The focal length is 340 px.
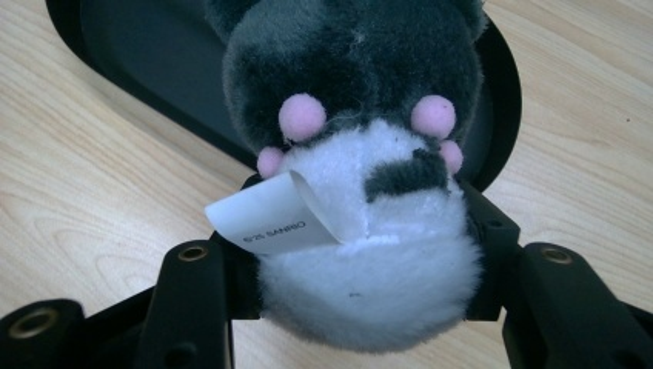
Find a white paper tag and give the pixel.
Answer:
(270, 220)

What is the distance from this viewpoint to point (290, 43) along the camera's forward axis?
0.065 meters

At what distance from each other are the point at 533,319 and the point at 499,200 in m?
0.161

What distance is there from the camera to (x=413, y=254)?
62 mm

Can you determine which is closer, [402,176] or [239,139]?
[402,176]

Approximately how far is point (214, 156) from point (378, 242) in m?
0.170

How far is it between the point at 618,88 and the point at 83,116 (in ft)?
1.151

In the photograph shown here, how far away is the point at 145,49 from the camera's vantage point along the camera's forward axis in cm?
21.5

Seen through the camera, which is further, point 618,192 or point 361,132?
point 618,192

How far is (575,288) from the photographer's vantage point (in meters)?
0.060

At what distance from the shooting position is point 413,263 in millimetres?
62

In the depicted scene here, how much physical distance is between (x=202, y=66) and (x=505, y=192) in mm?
209

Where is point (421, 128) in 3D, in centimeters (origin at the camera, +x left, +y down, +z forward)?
(-1.9, -1.1, 6.7)

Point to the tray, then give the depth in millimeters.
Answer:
[145,53], 215 millimeters

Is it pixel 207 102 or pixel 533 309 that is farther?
pixel 207 102

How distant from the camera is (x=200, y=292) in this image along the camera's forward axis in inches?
2.38

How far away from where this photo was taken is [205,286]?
62 millimetres

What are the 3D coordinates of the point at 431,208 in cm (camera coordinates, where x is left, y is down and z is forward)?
(-2.0, 0.4, 6.3)

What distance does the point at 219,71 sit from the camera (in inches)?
8.46
